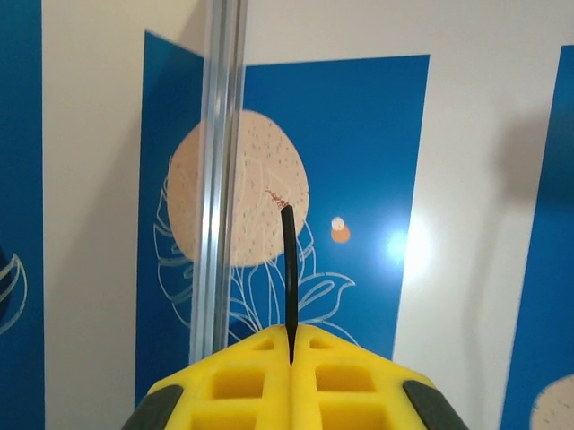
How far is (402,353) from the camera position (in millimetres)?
437

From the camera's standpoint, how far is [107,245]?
1.272 feet

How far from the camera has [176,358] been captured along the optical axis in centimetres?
51.1

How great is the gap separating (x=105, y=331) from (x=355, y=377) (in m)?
0.406

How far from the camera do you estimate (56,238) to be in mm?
338

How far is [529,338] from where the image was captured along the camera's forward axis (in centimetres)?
37.6

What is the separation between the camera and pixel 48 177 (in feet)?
1.067

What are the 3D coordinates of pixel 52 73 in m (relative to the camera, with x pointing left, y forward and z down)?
(0.213, 0.317, -0.128)

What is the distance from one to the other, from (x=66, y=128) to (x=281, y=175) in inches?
10.23

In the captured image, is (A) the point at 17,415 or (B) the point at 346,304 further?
(B) the point at 346,304

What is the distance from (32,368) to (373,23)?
523 millimetres

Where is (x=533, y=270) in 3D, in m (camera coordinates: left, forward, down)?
(-0.261, 0.370, 0.060)

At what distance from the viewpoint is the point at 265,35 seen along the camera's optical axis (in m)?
0.492

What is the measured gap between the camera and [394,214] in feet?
1.414

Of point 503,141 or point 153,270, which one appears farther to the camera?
point 153,270

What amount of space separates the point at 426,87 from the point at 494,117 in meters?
0.081

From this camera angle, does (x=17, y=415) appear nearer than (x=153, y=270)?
Yes
